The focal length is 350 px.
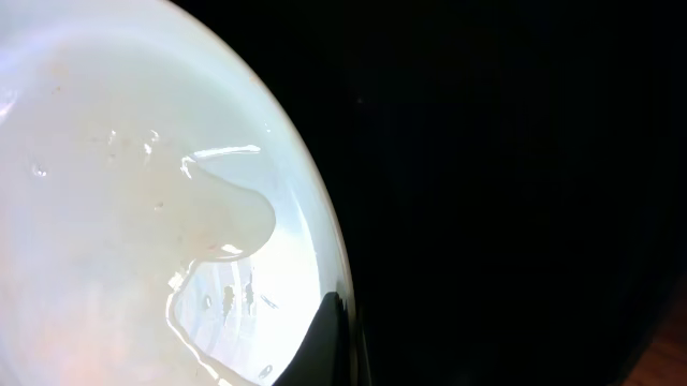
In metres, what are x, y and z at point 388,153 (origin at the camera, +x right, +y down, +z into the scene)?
(0.012, -0.010, 0.090)

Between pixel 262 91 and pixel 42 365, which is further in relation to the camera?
pixel 42 365

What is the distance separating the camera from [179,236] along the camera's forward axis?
10.6 cm

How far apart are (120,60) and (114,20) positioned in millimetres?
13

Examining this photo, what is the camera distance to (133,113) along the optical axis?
0.339ft

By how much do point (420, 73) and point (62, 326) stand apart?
152 mm

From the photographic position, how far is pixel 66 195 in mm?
120

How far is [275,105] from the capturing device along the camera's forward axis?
93mm

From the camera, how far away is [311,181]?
0.092 m

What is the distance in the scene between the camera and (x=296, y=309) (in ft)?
0.329

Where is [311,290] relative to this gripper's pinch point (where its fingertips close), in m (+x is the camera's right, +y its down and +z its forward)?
(-0.008, -0.007, 0.004)

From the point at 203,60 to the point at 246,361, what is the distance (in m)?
0.090

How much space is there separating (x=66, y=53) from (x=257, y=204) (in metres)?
0.077

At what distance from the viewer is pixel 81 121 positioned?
11.0 cm

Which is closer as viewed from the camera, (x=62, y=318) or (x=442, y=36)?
(x=442, y=36)

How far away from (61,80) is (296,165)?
0.083 metres

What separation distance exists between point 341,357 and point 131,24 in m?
0.107

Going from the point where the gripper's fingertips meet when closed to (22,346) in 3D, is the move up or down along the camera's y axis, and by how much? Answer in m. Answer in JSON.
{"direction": "down", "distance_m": 0.024}

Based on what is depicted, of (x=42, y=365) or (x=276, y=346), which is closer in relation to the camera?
(x=276, y=346)

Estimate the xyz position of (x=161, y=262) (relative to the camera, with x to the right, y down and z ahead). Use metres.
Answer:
(-0.057, 0.022, 0.110)

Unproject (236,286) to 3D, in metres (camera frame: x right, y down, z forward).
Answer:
(-0.031, 0.029, 0.104)

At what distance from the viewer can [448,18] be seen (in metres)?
0.088

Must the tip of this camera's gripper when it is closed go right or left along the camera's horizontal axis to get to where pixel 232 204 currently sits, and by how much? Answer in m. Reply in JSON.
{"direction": "left", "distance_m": 0.031}

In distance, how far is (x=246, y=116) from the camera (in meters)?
0.095

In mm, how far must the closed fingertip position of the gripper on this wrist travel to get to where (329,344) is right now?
30
